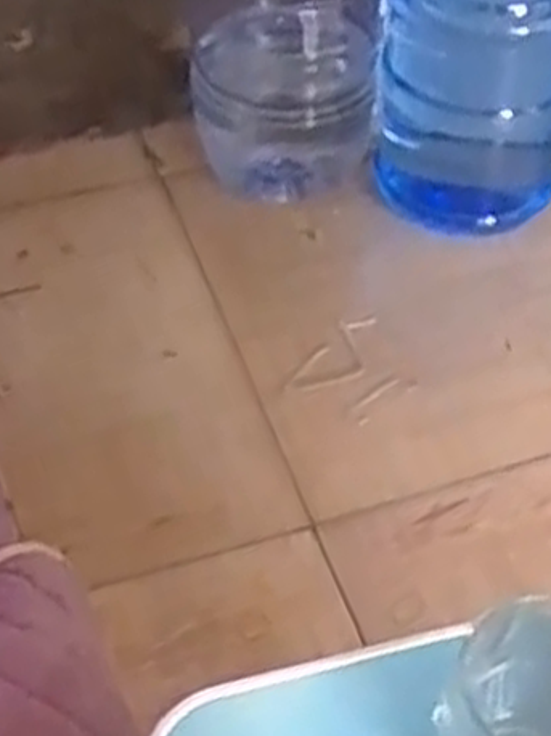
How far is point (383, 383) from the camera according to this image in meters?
1.296

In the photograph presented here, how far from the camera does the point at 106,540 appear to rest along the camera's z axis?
3.828 feet

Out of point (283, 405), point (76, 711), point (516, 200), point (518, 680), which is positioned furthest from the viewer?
point (516, 200)

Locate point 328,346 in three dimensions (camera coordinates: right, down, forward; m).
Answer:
(0.061, -0.024, 1.332)

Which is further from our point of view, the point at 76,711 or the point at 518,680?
the point at 76,711

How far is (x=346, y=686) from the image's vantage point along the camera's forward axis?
1.653 ft

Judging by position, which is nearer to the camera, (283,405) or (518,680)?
(518,680)

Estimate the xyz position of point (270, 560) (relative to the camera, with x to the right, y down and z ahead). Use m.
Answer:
(-0.004, 0.191, 1.163)

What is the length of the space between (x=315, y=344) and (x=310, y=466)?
6.20 inches

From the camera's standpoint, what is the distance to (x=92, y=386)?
127.5cm

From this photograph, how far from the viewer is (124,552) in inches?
45.70

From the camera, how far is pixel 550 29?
1.284 meters

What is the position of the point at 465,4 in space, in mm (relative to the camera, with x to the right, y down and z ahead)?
(217, -414, 1330)

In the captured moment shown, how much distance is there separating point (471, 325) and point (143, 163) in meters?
0.505

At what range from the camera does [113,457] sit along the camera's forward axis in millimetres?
1216

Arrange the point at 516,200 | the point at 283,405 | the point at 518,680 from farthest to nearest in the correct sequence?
the point at 516,200 > the point at 283,405 > the point at 518,680

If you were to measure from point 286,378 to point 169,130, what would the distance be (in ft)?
1.492

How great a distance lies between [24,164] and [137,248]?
21.1 centimetres

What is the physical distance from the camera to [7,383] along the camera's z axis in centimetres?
127.7

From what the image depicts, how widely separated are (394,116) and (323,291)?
24.7 cm

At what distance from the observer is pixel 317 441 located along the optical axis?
1267 millimetres
